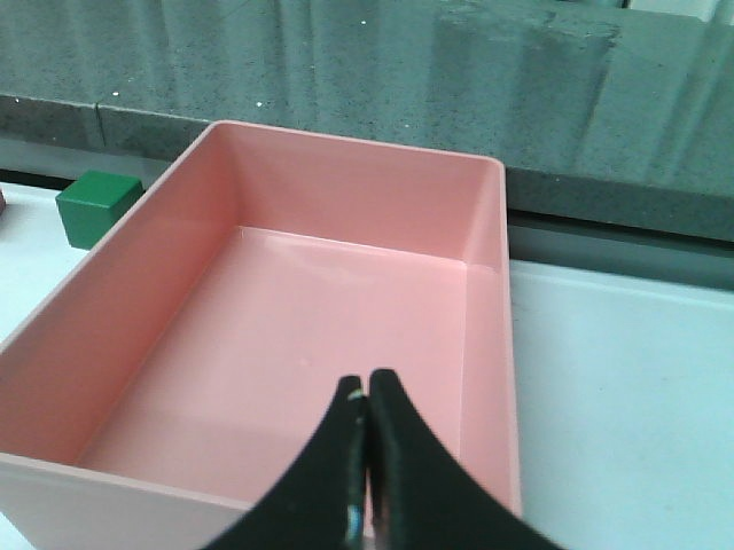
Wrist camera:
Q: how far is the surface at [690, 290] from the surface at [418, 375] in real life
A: 27.9 cm.
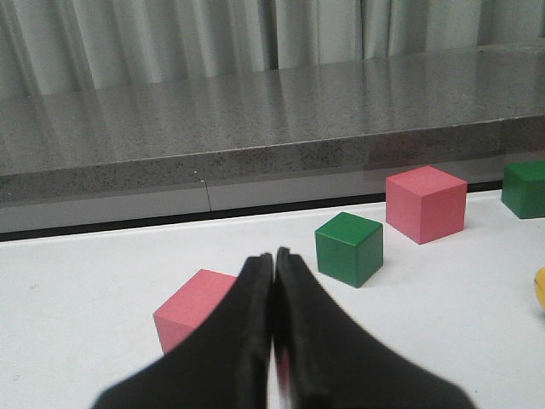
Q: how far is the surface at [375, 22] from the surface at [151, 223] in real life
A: 79.3 cm.
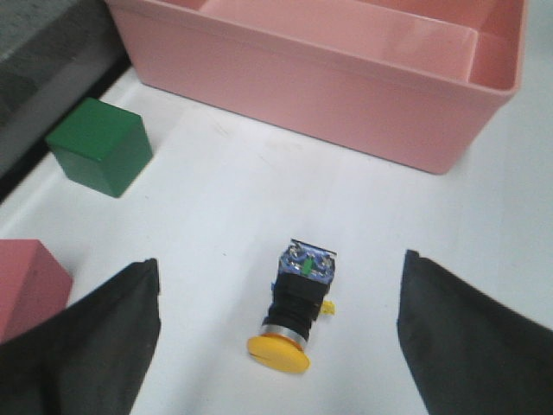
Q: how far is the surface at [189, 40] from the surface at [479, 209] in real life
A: 26.2 cm.
